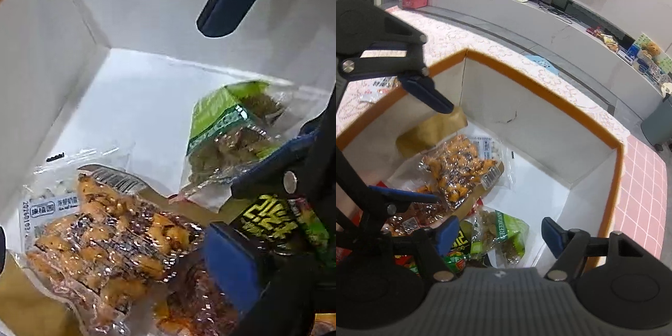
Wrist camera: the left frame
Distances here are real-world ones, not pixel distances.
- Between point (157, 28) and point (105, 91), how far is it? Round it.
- 5 cm
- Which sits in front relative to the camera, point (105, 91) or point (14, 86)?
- Point (14, 86).
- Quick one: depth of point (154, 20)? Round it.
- Close to 26 cm.
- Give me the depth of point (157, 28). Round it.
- I'd estimate 27 cm.
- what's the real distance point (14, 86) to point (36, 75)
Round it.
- Estimated: 2 cm.
